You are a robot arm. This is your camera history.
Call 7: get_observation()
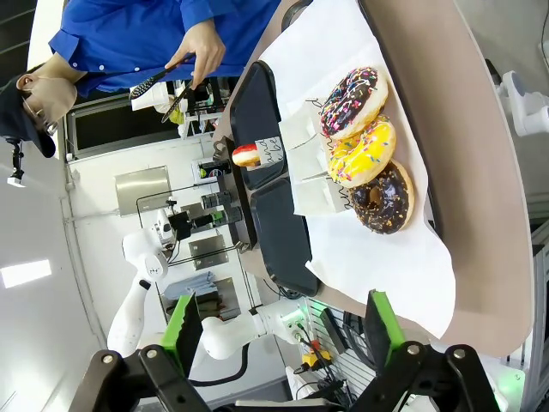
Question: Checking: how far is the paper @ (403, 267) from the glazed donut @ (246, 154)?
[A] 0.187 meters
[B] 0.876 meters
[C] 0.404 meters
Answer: C

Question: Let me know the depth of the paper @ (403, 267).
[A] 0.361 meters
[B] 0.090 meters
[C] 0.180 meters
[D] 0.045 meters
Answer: A

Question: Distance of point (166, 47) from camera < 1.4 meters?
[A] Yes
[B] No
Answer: A

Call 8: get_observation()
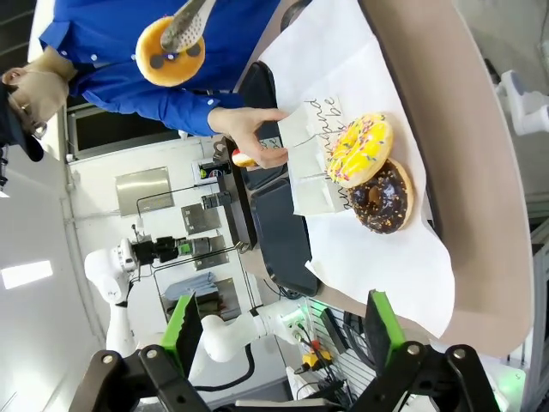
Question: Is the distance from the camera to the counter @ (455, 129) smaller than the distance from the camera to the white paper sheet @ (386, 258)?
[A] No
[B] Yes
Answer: B

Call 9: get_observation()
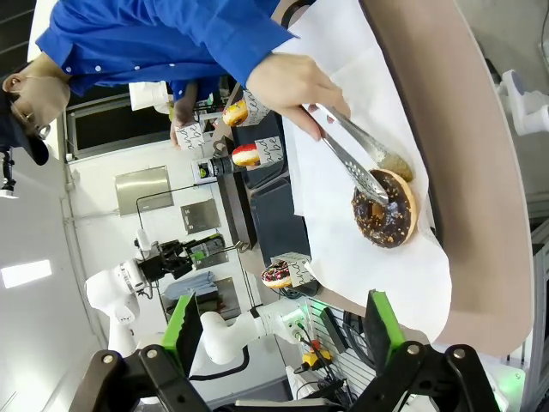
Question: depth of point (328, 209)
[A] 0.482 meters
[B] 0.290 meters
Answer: A

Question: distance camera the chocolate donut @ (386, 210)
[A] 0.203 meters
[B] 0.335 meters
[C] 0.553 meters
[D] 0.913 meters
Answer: B

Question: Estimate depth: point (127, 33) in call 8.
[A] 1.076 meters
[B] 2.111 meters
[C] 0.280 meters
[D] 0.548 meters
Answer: D

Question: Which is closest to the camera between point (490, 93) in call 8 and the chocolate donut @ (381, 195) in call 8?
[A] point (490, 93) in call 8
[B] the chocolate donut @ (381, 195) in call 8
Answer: A

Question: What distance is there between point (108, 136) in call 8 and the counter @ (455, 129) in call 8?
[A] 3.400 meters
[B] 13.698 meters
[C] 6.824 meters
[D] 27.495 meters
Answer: A

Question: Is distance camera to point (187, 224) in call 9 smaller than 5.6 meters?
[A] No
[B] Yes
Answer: B

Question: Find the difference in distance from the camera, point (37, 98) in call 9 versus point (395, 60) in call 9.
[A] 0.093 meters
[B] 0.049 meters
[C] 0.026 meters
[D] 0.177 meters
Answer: D

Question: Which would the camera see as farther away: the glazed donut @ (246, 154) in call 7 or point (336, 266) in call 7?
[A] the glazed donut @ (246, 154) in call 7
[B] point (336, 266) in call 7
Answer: A

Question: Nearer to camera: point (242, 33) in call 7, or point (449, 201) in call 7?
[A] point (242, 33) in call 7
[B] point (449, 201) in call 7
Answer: B

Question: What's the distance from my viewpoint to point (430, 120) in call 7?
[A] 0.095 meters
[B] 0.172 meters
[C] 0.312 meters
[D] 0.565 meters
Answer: C

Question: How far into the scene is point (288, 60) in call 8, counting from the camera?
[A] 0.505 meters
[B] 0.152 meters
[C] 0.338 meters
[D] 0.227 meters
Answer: A

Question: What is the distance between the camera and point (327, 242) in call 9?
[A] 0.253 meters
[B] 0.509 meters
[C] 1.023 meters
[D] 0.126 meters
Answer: B

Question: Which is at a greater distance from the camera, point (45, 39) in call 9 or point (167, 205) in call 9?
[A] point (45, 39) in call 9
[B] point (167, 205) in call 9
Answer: B

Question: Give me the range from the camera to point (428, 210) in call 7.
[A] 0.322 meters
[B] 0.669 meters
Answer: A

